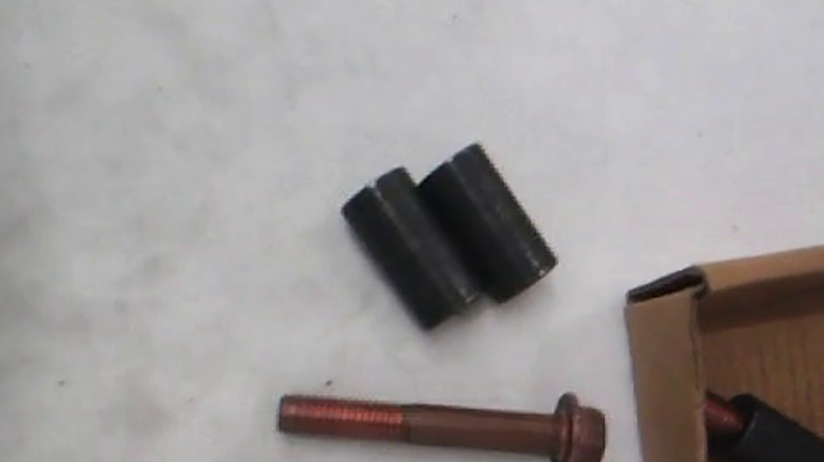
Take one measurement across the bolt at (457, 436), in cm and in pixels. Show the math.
Actual size ~ 6.9 cm
Edge pixels: (305, 436), (603, 436)
Size in the image = 603 - 305 = 298 px
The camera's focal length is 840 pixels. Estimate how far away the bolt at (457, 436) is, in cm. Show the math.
Distance from the camera = focal length * actual size / size in the image = 840 * 6.9 / 298 = 19.4 cm
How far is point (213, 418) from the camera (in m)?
0.189
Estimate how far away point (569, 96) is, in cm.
21.5
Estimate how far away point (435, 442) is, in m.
0.192
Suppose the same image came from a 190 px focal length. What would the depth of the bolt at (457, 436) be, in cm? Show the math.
Distance from the camera = focal length * actual size / size in the image = 190 * 6.9 / 298 = 4.4 cm
